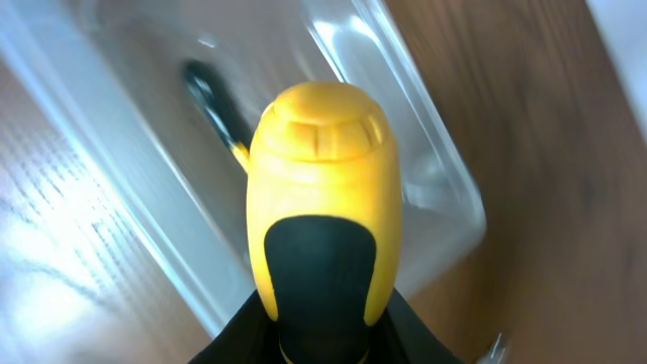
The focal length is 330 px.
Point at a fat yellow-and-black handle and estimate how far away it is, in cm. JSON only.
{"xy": [319, 161], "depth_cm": 6.0}
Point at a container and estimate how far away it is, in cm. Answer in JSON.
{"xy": [95, 52], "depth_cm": 25.8}
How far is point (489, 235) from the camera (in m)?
0.329
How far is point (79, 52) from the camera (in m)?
0.256
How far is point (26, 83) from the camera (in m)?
0.251
